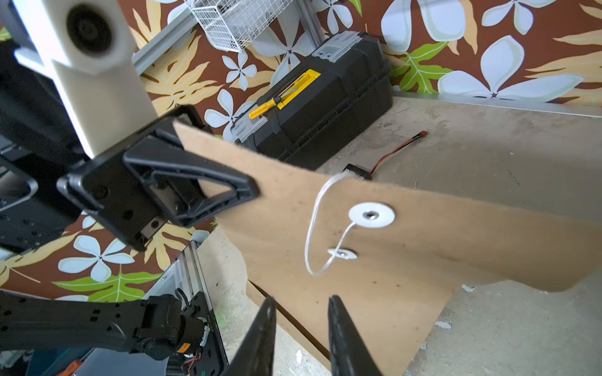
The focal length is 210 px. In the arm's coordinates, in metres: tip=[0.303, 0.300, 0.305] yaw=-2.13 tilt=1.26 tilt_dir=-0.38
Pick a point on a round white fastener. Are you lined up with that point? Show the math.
Round white fastener: pixel (371, 214)
Going straight down, the gripper lands at: (400, 365)
Gap right in the picture ~ 0.038 m (measured parallel to the ground, though from here the point appears left of the landing spot)
Gap up in the picture ~ 0.041 m
Picture right, in the arm's axes = (cos(yaw), sin(yaw)) = (cos(-2.13), sin(-2.13)) = (-0.531, -0.848)
Picture up, in the arm's axes = (-sin(yaw), cos(yaw)) = (0.848, -0.531)
Move = gap right * picture right + gap up * picture up = 0.038 * (-0.531, -0.848) + 0.041 * (0.848, -0.531) = (0.015, -0.054) m
Goal = tip + move = (0.303, 0.300) + (0.015, -0.054) = (0.318, 0.246) m
Distance to move = sqrt(0.015**2 + (-0.054)**2) = 0.056 m
Lined up (within 0.02 m)? 0.056 >= 0.02, so no
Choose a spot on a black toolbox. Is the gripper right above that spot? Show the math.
Black toolbox: pixel (302, 133)
Going straight down, the gripper lands at: (400, 365)
Gap right in the picture ~ -0.086 m
Gap up in the picture ~ 0.400 m
Picture right, in the arm's axes = (cos(yaw), sin(yaw)) = (cos(-2.13), sin(-2.13)) = (-0.531, -0.848)
Picture up, in the arm's axes = (-sin(yaw), cos(yaw)) = (0.848, -0.531)
Move = gap right * picture right + gap up * picture up = -0.086 * (-0.531, -0.848) + 0.400 * (0.848, -0.531) = (0.385, -0.139) m
Goal = tip + move = (0.303, 0.300) + (0.385, -0.139) = (0.688, 0.161) m
Distance to move = sqrt(0.385**2 + (-0.139)**2) = 0.409 m
Lined up (within 0.02 m)? 0.409 >= 0.02, so no
